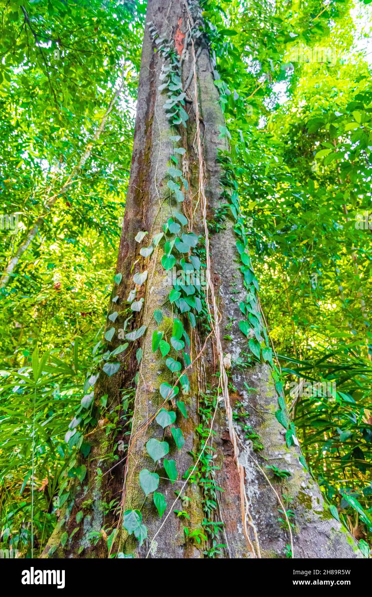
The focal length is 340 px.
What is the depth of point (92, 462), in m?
2.070
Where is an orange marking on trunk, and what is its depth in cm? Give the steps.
Position in the image: (179, 39)
Endpoints: (179, 55), (180, 18)
Apparent size = sqrt((180 - 179)^2 + (55 - 18)^2) = 37 px
True size: about 38.3 cm
Depth = focal length * true size / apparent size = 340 * 38.3 / 37 = 351.9 cm
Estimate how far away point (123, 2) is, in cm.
494.2
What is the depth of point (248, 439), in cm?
204.2
